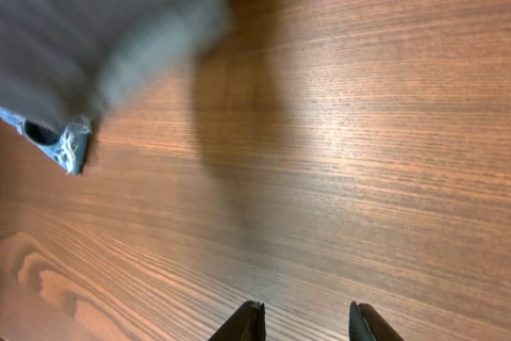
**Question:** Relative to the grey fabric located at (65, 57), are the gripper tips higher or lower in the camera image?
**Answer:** lower

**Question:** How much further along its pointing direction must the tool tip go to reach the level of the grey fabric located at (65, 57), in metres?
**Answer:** 0.158 m

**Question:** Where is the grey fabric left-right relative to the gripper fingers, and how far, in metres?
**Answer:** left 0.153 m

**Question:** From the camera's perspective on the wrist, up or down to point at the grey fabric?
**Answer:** up

